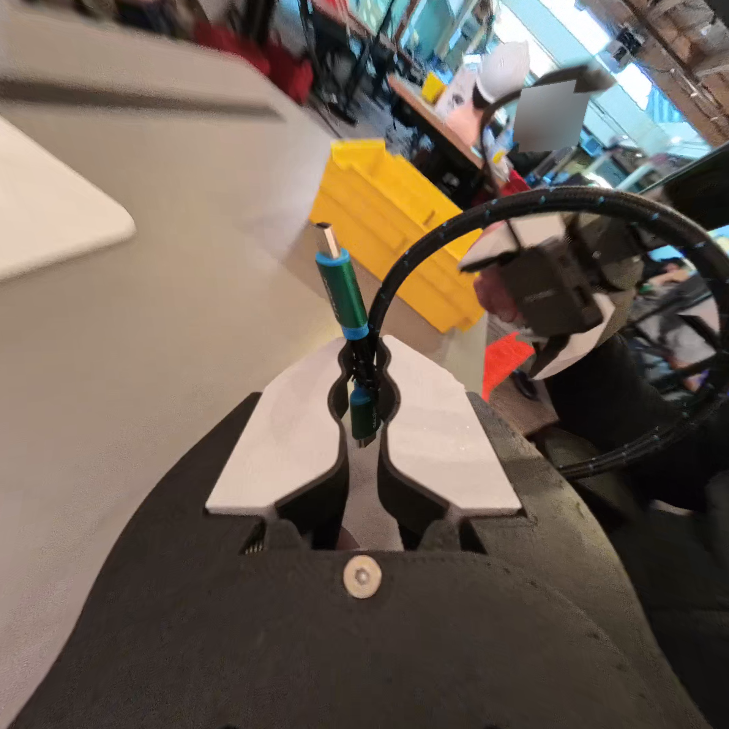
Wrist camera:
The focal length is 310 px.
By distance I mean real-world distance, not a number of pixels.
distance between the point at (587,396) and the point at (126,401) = 44.5 centimetres
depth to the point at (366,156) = 48.8 centimetres
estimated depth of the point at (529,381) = 226.0 centimetres
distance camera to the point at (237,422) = 8.3 centimetres
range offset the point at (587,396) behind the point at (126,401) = 16.3 centimetres
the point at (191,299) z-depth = 26.4 centimetres
